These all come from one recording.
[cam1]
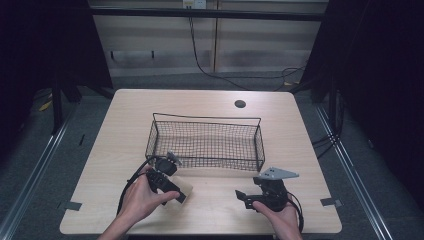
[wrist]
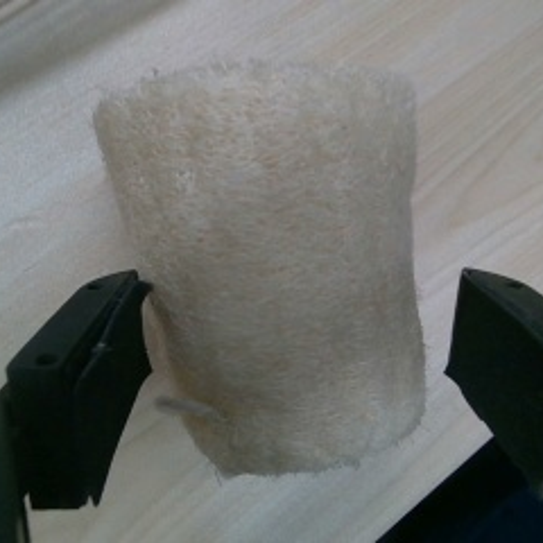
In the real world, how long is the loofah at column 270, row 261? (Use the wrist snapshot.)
Looks like 7.2 centimeters.
